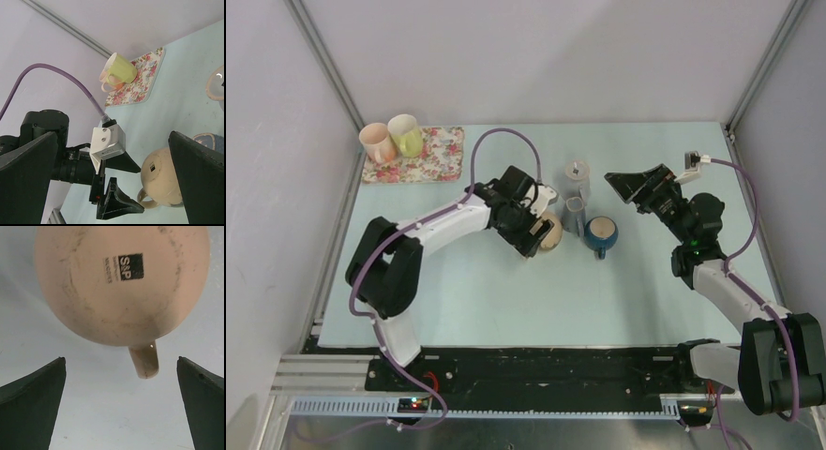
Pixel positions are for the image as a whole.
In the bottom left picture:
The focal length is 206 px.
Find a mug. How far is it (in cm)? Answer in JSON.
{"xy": [122, 278], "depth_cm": 9.1}
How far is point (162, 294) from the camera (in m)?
0.094
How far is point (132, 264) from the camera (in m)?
0.089
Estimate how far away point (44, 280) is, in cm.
10.1
